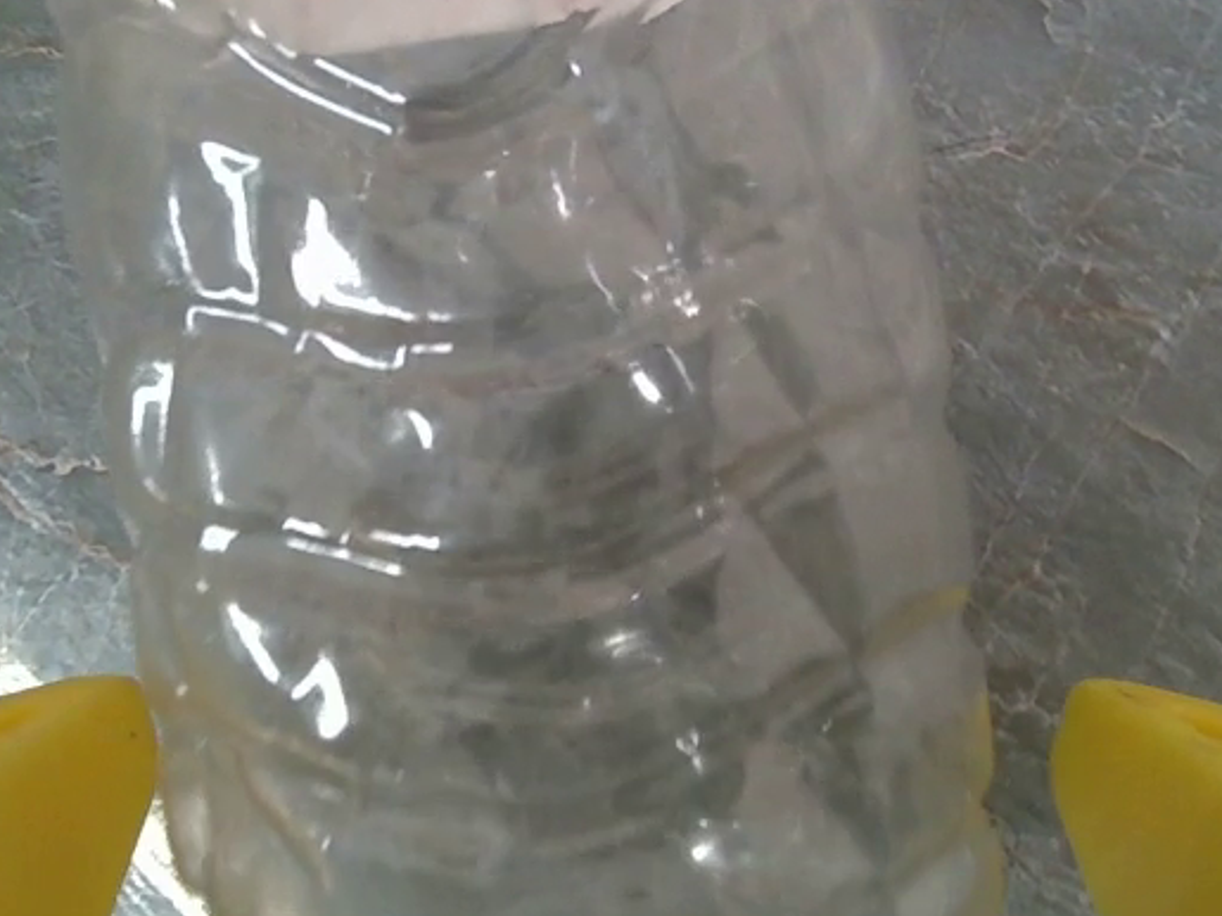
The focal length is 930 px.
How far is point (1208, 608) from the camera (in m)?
0.111
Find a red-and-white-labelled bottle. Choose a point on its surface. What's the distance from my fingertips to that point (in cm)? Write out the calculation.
Where the fingertips would meet: at (604, 723), depth ~ 9.3 cm
Red-and-white-labelled bottle: at (520, 454), depth ~ 10.2 cm
Ahead = object depth - fingertip depth = 10.2 - 9.3 = 0.9 cm
Right of the fingertips ~ -0.9 cm
Down from the fingertips ~ -2.6 cm
Distance = sqrt(ahead**2 + right**2 + down**2) = sqrt(0.9**2 + (-0.9)**2 + (-2.6)**2) = 2.9 cm
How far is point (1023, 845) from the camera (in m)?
0.111
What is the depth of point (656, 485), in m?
0.103
